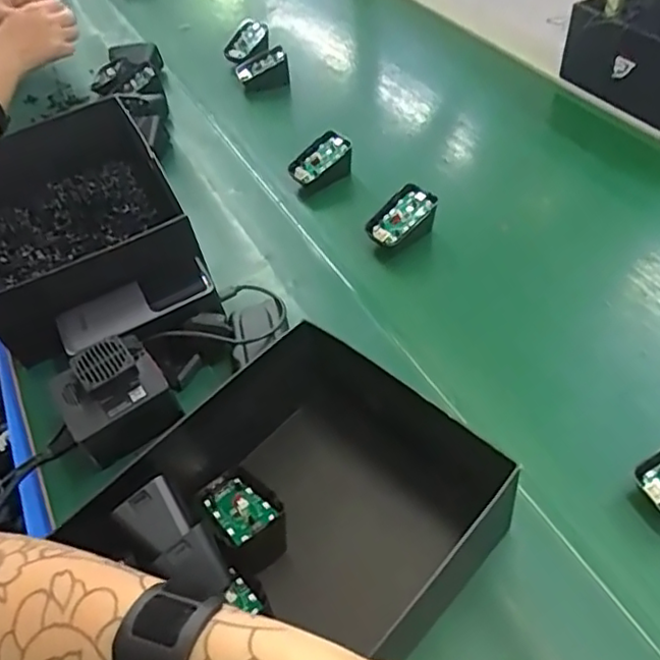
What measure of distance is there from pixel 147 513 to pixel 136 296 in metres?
0.207

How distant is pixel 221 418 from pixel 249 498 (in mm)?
58

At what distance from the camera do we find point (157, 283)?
57.9 cm

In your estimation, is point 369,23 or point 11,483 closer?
point 11,483

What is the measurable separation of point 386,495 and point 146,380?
7.99 inches

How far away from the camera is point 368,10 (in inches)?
46.68

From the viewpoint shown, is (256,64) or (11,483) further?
(256,64)

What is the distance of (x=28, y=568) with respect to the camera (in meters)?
0.283

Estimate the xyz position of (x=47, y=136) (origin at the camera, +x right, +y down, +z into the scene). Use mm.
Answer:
(-301, -206, 680)

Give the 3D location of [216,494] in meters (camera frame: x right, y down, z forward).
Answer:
(-0.079, 0.114, 0.445)

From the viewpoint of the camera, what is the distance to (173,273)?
57.8cm

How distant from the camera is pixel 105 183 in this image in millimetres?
670

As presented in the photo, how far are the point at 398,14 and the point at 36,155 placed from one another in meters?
0.804

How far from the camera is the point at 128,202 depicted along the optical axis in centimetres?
65.9

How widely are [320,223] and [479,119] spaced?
3.209 ft

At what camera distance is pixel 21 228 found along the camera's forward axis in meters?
0.671

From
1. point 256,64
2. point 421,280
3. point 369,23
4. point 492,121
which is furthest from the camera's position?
point 492,121

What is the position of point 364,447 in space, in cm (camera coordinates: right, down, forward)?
(2.5, 8.5, 45.9)

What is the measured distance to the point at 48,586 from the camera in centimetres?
27.6

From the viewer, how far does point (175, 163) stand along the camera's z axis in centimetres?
75.0

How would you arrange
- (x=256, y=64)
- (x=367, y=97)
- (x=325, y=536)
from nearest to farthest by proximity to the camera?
(x=325, y=536)
(x=256, y=64)
(x=367, y=97)

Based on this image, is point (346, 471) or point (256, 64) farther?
point (256, 64)

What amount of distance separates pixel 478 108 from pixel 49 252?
3.714ft
